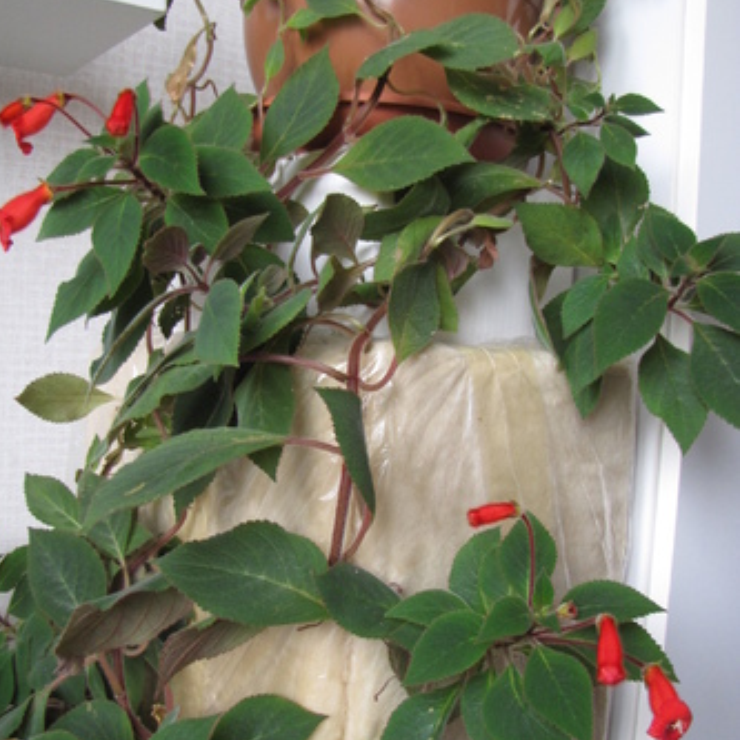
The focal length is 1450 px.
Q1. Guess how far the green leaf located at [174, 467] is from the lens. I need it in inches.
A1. 35 inches

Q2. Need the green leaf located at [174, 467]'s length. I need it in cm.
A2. 12 centimeters

